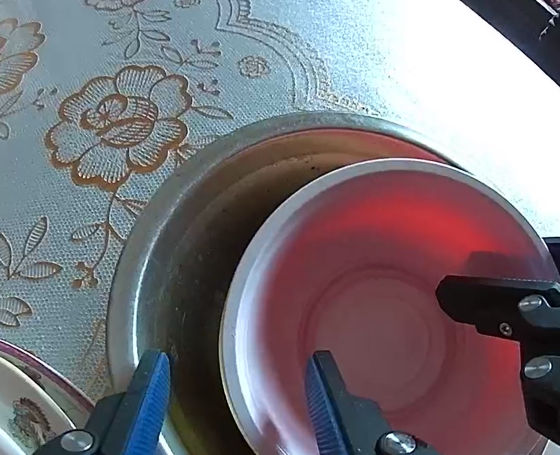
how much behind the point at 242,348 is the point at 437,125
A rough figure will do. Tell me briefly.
by 145 mm
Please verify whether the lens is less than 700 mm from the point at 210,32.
yes
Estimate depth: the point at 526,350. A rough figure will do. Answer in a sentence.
That's 121 mm.
